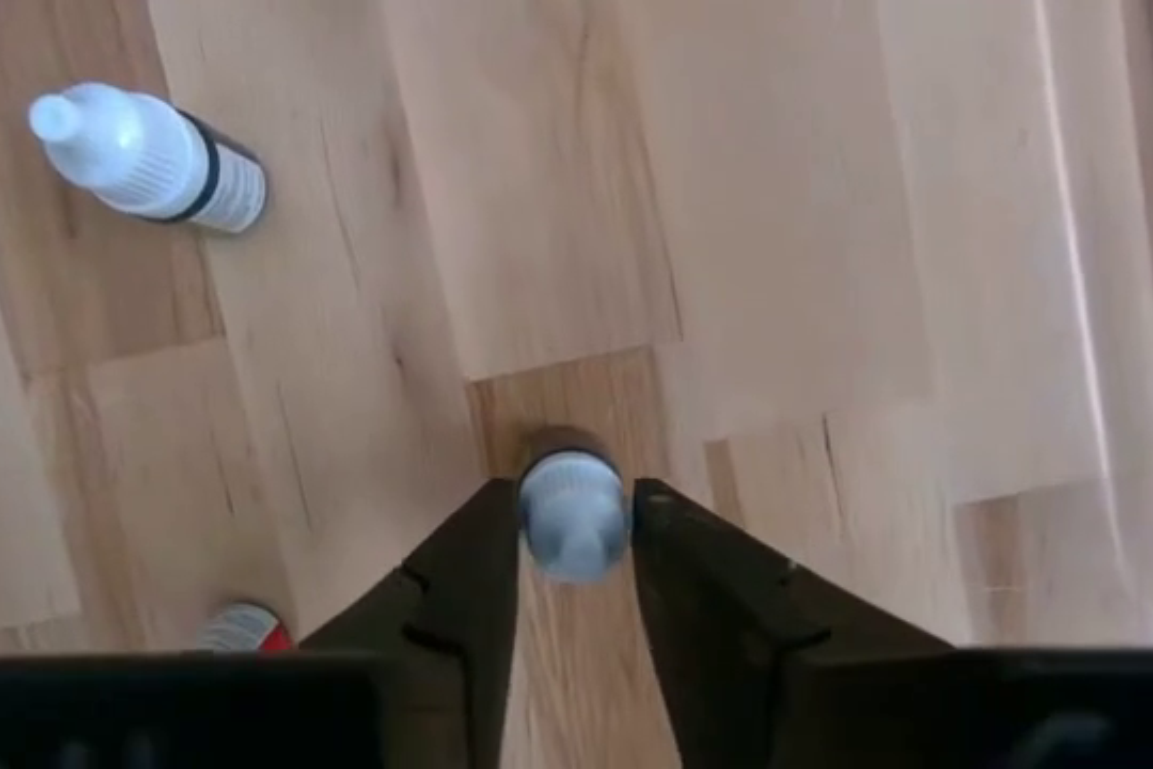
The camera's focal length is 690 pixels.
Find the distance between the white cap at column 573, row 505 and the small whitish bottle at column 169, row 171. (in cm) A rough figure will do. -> 8cm
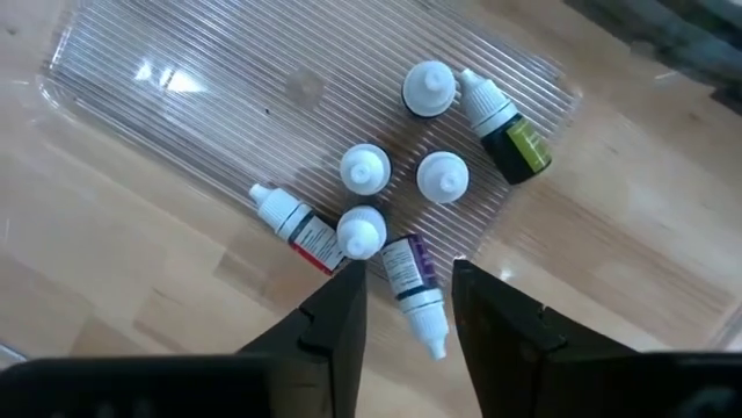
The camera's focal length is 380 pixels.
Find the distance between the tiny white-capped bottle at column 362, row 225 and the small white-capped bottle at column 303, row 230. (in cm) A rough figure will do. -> 3cm
